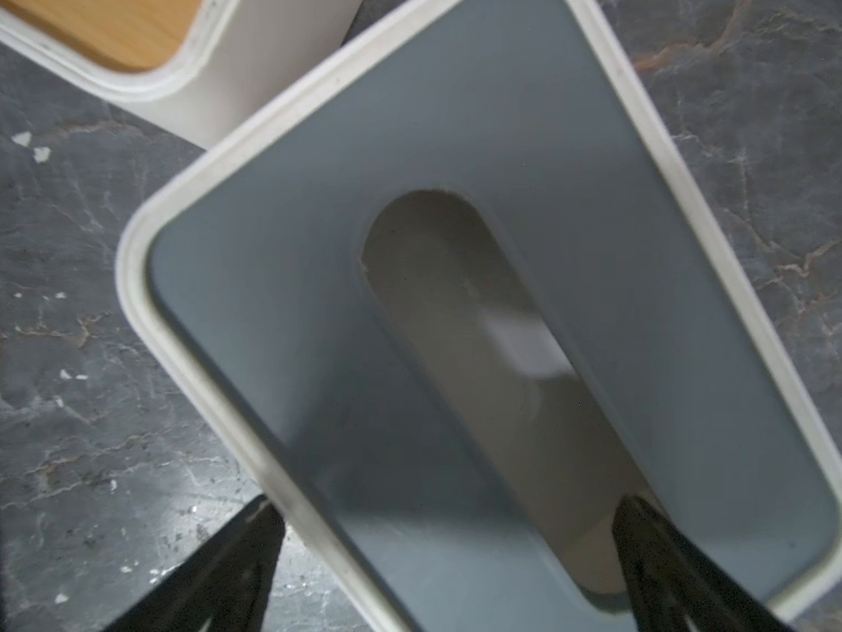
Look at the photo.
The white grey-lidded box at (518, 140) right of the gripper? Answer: Yes
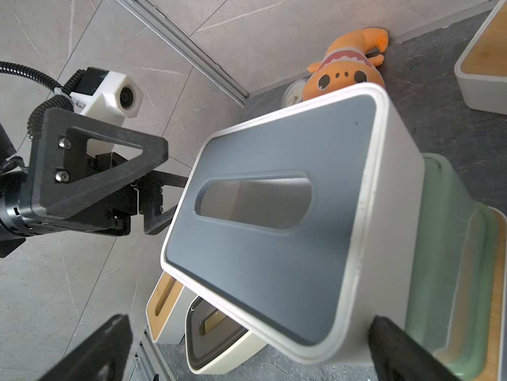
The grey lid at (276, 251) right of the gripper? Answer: Yes
